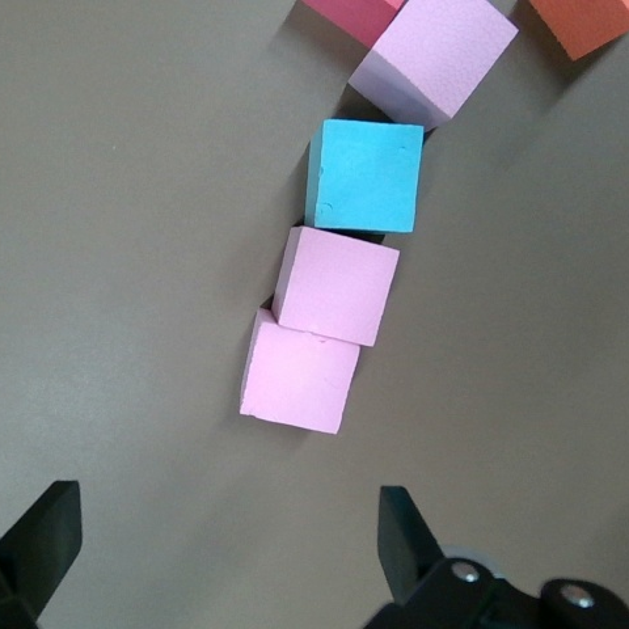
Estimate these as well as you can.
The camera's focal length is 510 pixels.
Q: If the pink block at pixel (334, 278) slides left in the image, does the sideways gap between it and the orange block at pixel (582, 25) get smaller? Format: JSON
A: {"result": "no"}
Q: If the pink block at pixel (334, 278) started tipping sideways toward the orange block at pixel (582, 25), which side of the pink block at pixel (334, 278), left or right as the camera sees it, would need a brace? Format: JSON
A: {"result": "right"}
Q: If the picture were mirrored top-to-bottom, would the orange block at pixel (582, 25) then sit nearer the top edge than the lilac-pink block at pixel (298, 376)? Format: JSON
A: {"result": "no"}
